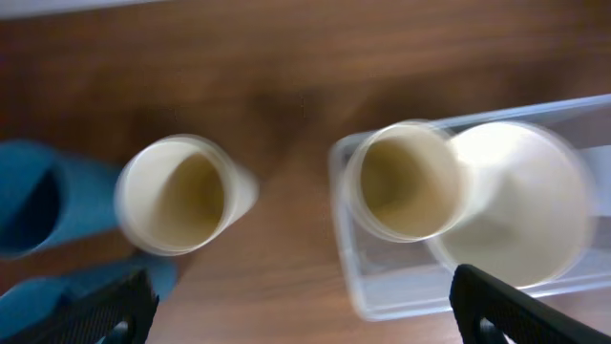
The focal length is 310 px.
<question>To get my fingers lined up with the container at 397,280, which way and how far do I move sideways?
A. 12 centimeters right
B. 12 centimeters left</question>
<answer>A. 12 centimeters right</answer>
<question>Need depth of the container at 397,280 from the camera.
A. 82 centimeters
B. 40 centimeters</question>
<answer>B. 40 centimeters</answer>
